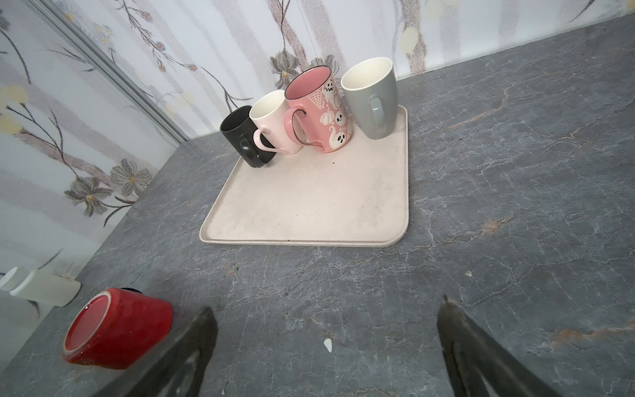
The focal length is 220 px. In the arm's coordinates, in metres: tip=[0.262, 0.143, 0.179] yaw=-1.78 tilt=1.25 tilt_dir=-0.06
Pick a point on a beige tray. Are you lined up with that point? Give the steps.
Beige tray: at (316, 199)
Spot straight below the gripper: (399, 370)
Offset right in the image ≈ -0.083 m
Offset up in the image ≈ 0.218 m
Image right, in the arm's axes = (cos(yaw), sin(yaw)) = (cos(-1.78), sin(-1.78)) = (-0.208, -0.978)
Image up, in the arm's axes = (-sin(yaw), cos(yaw)) = (0.978, -0.208)
Move = offset right × image right + offset up × image up = -0.083 × (-0.208, -0.978) + 0.218 × (0.978, -0.208) = (0.230, 0.036) m
New position = tip + move = (0.262, 0.143) + (0.230, 0.036) = (0.492, 0.179) m
Length of the move = √(0.230² + 0.036²) = 0.233 m
Lined up (within 0.02 m)? 0.233 ≥ 0.02, so no
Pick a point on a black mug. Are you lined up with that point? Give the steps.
Black mug: at (239, 128)
Spot straight below the gripper: (399, 370)
Offset right in the image ≈ -0.203 m
Offset up in the image ≈ 0.349 m
Image right, in the arm's axes = (cos(yaw), sin(yaw)) = (cos(-1.78), sin(-1.78)) = (-0.208, -0.978)
Image up, in the arm's axes = (-sin(yaw), cos(yaw)) = (0.978, -0.208)
Move = offset right × image right + offset up × image up = -0.203 × (-0.208, -0.978) + 0.349 × (0.978, -0.208) = (0.384, 0.126) m
New position = tip + move = (0.262, 0.143) + (0.384, 0.126) = (0.646, 0.269) m
Length of the move = √(0.384² + 0.126²) = 0.404 m
Lined up (within 0.02 m)? 0.404 ≥ 0.02, so no
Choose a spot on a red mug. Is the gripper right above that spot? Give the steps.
Red mug: at (122, 323)
Spot straight below the gripper: (399, 370)
Offset right in the image ≈ -0.329 m
Offset up in the image ≈ 0.056 m
Image right, in the arm's axes = (cos(yaw), sin(yaw)) = (cos(-1.78), sin(-1.78)) = (-0.208, -0.978)
Image up, in the arm's axes = (-sin(yaw), cos(yaw)) = (0.978, -0.208)
Move = offset right × image right + offset up × image up = -0.329 × (-0.208, -0.978) + 0.056 × (0.978, -0.208) = (0.123, 0.310) m
New position = tip + move = (0.262, 0.143) + (0.123, 0.310) = (0.385, 0.453) m
Length of the move = √(0.123² + 0.310²) = 0.334 m
Lined up (within 0.02 m)? 0.334 ≥ 0.02, so no
